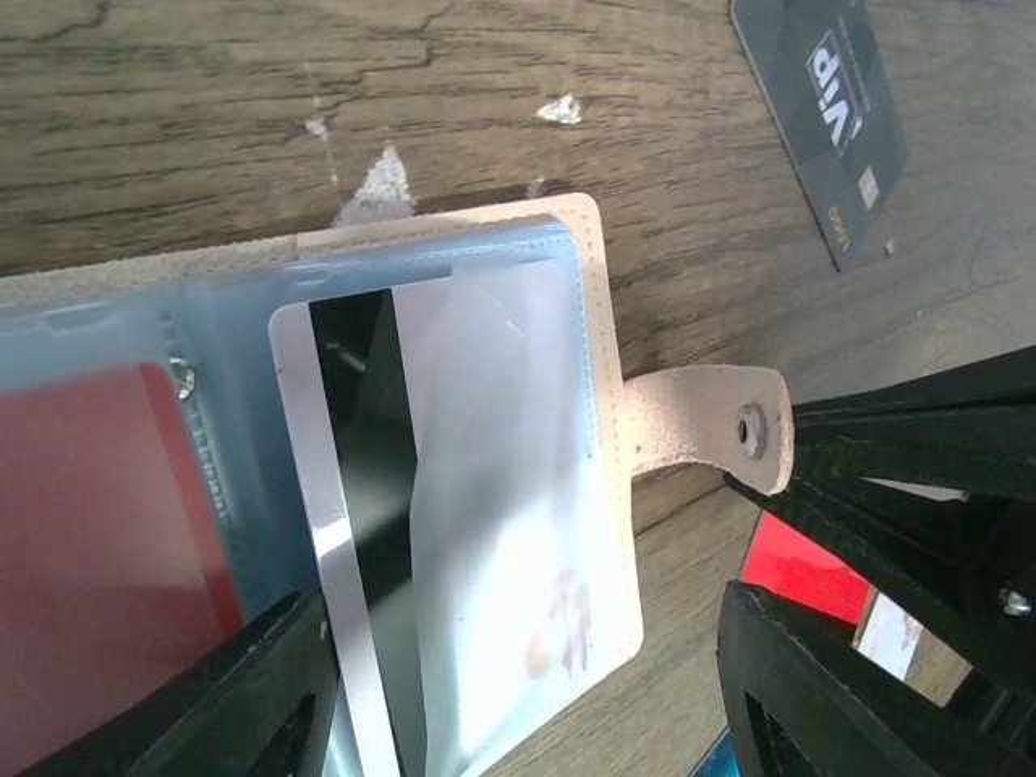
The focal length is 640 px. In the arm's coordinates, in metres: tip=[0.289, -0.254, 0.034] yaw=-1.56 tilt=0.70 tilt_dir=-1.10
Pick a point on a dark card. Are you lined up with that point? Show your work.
Dark card: pixel (811, 49)
Spot straight below the gripper: (472, 588)
Offset right in the picture ≈ 0.113 m
Offset up in the picture ≈ 0.113 m
Picture right, in the arm's axes = (cos(yaw), sin(yaw)) = (cos(-1.56), sin(-1.56)) = (0.011, -1.000)
Picture up, in the arm's axes = (-sin(yaw), cos(yaw)) = (1.000, 0.011)
Move = offset right · picture right + offset up · picture up = 0.113 · (0.011, -1.000) + 0.113 · (1.000, 0.011) = (0.114, -0.112) m
Target = tip + move = (0.289, -0.254) + (0.114, -0.112) = (0.403, -0.366) m
Distance to move = √(0.114² + (-0.112)²) = 0.160 m
Lined up (within 0.02 m)? 0.160 ≥ 0.02, so no
